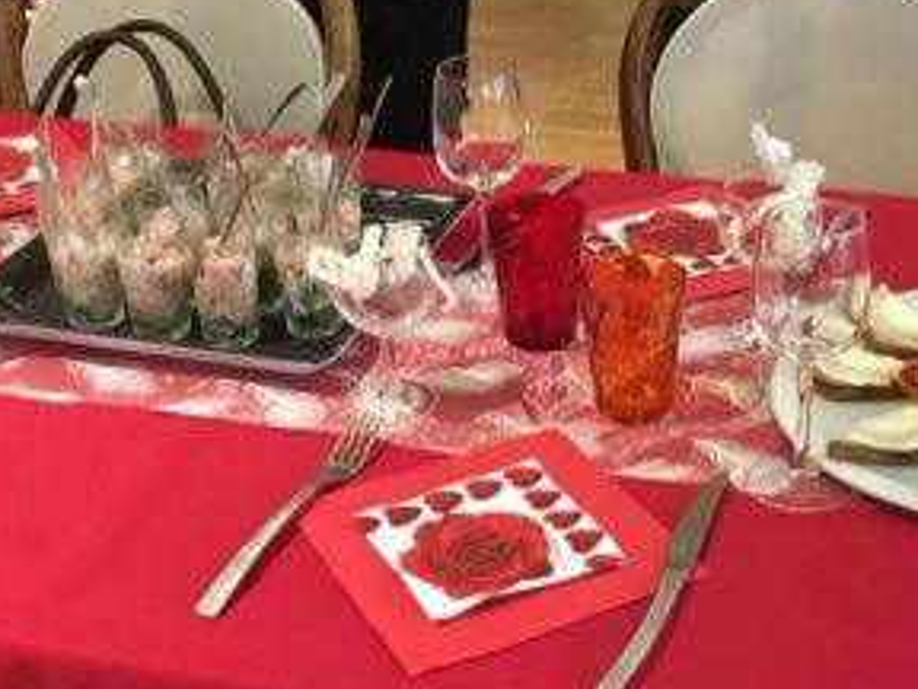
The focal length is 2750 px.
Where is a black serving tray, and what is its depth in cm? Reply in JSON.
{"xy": [272, 352], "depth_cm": 193.6}
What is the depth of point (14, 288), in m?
2.045
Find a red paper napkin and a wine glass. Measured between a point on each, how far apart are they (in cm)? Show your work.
Red paper napkin: at (486, 550), depth ~ 172.0 cm
Wine glass: at (808, 291), depth ~ 186.3 cm
Offset across the image ~ 27.3 cm
Depth offset = 186.3 - 172.0 = 14.3 cm
Distance = sqrt(offset across the image**2 + depth offset**2) = sqrt(27.3**2 + 14.3**2) = 30.8 cm
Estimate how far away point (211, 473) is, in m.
1.820
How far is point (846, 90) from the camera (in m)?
2.457
